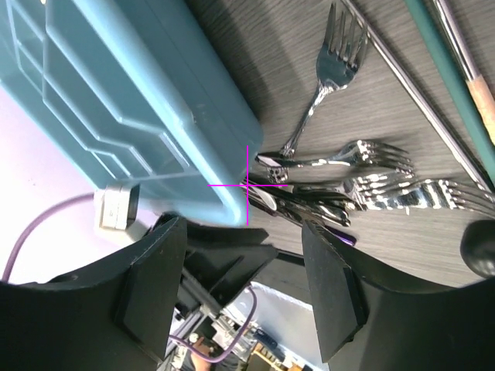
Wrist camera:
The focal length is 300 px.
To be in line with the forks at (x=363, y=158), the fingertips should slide 9 centimetres right.
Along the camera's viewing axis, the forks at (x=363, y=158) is 22 centimetres out.
